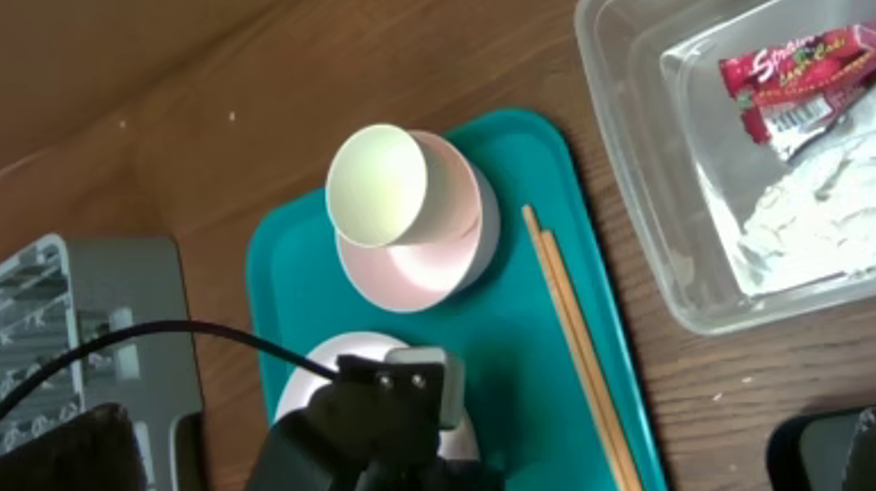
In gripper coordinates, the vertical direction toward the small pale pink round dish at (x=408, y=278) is down.
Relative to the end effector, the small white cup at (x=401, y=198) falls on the left.
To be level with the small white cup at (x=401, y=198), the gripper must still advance 13 in.
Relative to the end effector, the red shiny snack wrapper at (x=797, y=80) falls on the right.
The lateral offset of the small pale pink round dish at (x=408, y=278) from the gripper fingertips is 2 in left.
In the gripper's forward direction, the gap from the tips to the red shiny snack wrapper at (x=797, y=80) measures 12 in.
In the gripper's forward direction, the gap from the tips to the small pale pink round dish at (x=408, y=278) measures 14 in.
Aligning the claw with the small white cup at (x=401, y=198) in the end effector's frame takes 2 in left and 5 in down.
